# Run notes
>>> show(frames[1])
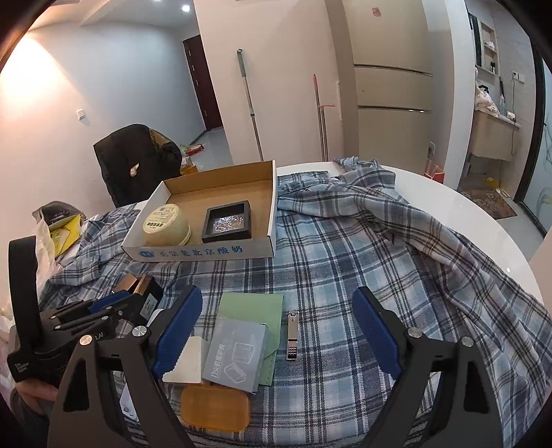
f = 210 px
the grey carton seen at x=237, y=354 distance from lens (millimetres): 154
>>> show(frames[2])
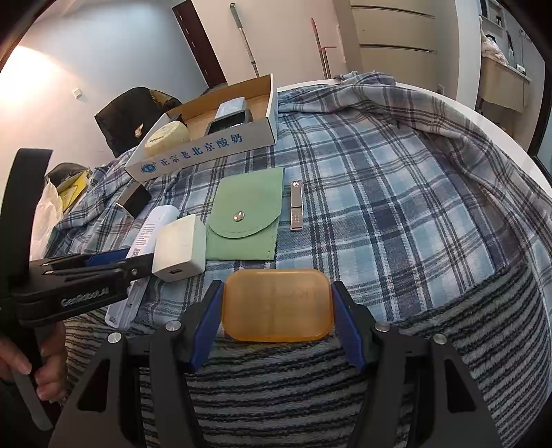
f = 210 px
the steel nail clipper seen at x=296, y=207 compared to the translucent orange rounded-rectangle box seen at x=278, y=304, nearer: translucent orange rounded-rectangle box
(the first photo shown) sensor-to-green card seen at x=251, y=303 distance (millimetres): 211
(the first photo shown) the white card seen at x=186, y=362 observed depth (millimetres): 155
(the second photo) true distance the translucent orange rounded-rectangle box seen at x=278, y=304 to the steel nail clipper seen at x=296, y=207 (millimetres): 87
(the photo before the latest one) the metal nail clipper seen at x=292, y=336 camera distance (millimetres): 179
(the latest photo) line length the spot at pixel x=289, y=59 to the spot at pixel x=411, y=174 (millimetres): 1570
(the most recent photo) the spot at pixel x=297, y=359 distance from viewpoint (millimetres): 90
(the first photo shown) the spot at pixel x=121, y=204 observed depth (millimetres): 1309
